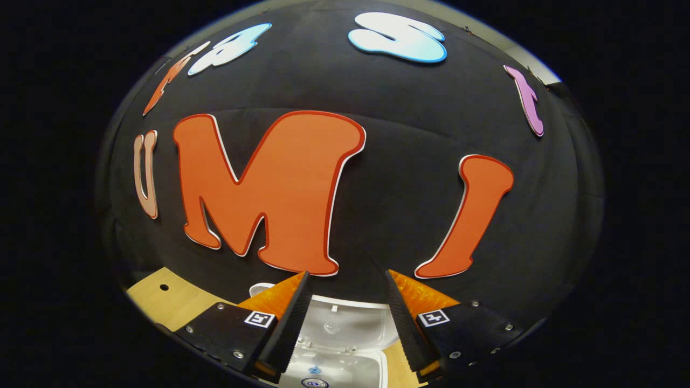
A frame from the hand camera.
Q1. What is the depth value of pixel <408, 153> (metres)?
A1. 0.206

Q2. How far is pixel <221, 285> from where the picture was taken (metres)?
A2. 0.317

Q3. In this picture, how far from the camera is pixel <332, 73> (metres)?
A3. 0.173

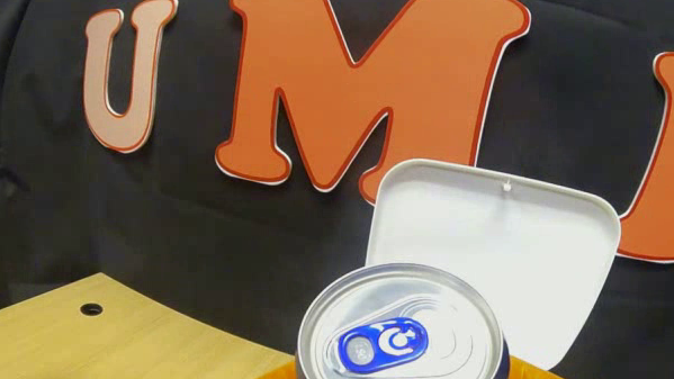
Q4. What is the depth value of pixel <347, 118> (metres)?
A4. 0.374

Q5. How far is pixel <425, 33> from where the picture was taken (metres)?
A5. 0.320

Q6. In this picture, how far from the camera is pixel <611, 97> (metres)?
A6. 0.273

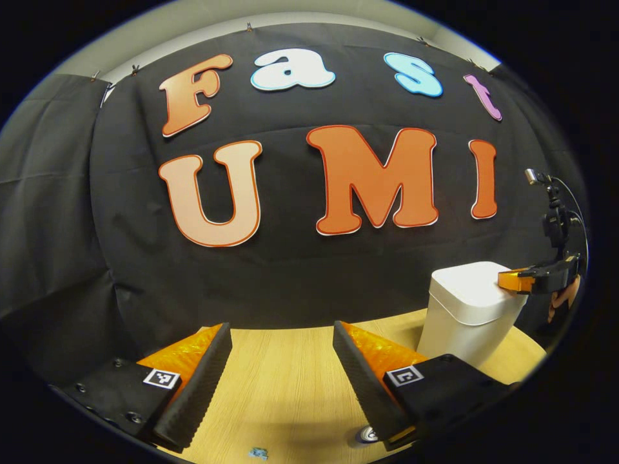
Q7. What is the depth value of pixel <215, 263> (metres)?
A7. 0.537

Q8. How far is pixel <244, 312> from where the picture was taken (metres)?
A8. 0.579

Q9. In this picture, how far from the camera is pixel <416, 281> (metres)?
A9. 0.529

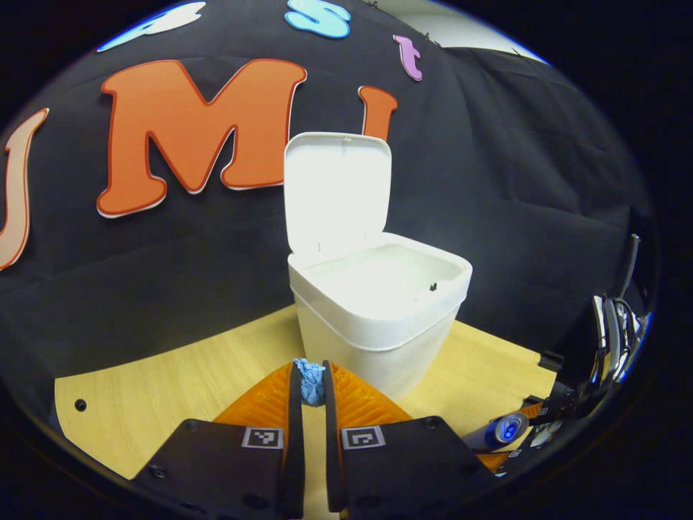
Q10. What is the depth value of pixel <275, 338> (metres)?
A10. 0.490

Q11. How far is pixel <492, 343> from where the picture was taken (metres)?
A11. 0.461

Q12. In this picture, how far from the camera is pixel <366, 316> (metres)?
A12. 0.189

